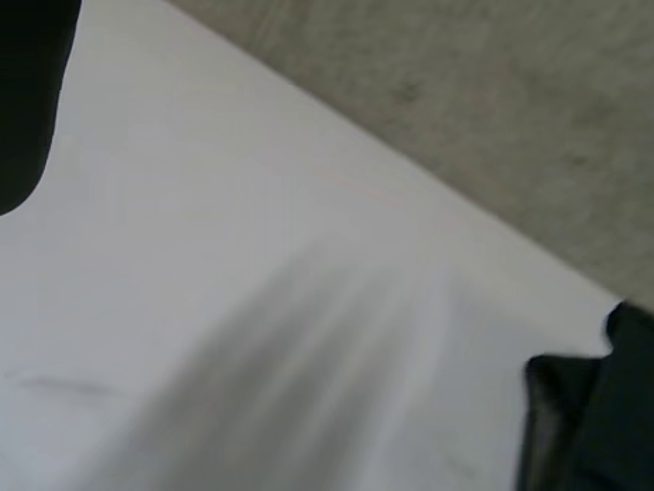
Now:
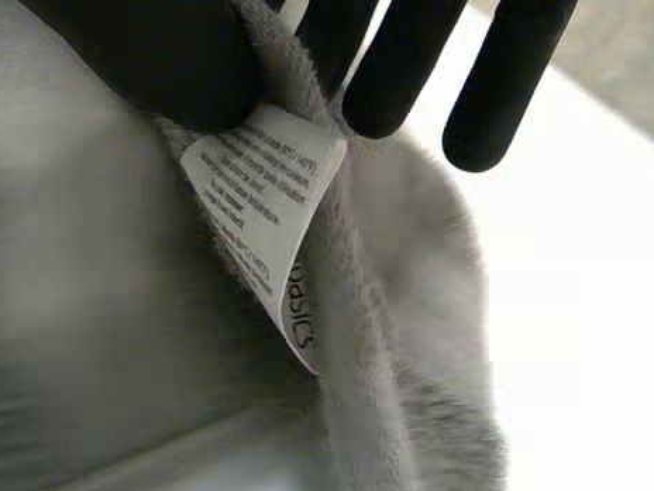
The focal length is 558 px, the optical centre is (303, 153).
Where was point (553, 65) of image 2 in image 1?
[231, 39]
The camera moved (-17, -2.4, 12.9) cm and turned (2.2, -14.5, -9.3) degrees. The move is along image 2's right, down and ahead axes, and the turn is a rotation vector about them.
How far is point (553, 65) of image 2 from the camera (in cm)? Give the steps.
Match in image 1: (231, 39)
Lens distortion: small
Corrected for the turn = (231, 39) rotated by (-2.2, 14.5, 9.3) degrees = (390, 62)
Shift in x = 390 - 553 = -163 px
Pixels from centre = 390 - 303 = 87 px
Depth = (focal length · move right - pixels from centre · move ahead) / shift = (558 · (-17) - 87 · 12.9) / (-163) = (-9486 - 1122.3) / (-163) = -10608.3 / (-163) = 65.1 cm
